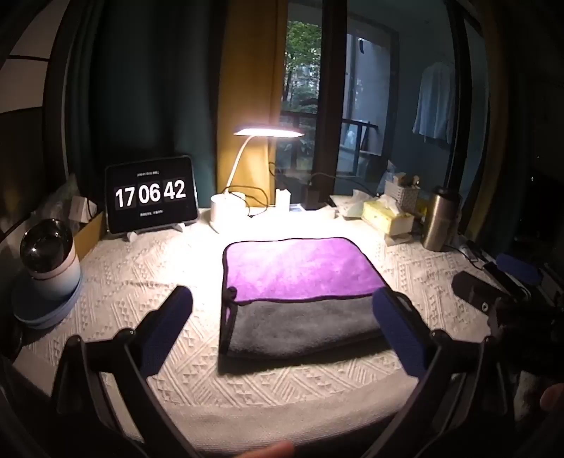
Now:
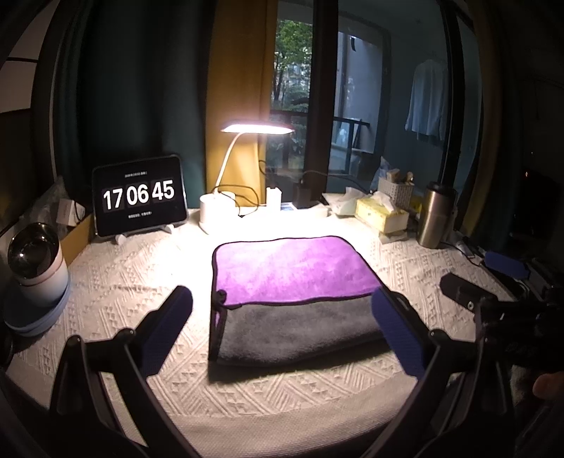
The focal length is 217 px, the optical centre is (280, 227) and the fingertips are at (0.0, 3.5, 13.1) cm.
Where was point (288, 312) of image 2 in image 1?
[296, 309]
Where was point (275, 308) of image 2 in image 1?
[283, 305]
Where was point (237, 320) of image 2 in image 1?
[247, 315]
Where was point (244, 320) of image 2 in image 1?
[254, 315]
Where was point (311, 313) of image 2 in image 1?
[318, 310]
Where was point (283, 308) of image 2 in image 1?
[291, 305]
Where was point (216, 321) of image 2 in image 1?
[227, 316]
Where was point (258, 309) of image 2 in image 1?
[267, 305]
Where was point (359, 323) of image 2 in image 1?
[363, 321]
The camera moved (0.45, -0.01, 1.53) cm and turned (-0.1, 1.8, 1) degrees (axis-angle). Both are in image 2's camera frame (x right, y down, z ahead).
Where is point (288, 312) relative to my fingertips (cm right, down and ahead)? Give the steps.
In image 1: (296, 309)
Lens distortion: small
Corrected for the turn = (296, 309) rotated by (0.1, -1.8, -1) degrees = (291, 308)
Parallax in y = 308 − 312 = -4 px, too small to triangulate
Depth ≈ 29.2 cm
Right of the camera ≈ 1.2 cm
Down from the camera ≈ 12.1 cm
From the fingertips = (right, down, depth) − fingertips = (1.2, 12.1, 29.2) − (0.0, 3.5, 13.1) = (1.2, 8.6, 16.1) cm
If I closed now, would that point be between the fingertips? no
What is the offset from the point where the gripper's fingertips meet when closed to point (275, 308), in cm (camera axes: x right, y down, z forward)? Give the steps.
In image 1: (283, 305)
Lens distortion: small
Corrected for the turn = (283, 305) rotated by (0.1, -1.8, -1) degrees = (278, 305)
Parallax in x = 278 − 275 = 3 px, too small to triangulate
Depth ≈ 29.6 cm
Right of the camera ≈ -0.7 cm
Down from the camera ≈ 11.6 cm
From the fingertips = (right, down, depth) − fingertips = (-0.7, 11.6, 29.6) − (0.0, 3.5, 13.1) = (-0.7, 8.1, 16.5) cm
If I closed now, would that point be between the fingertips? no
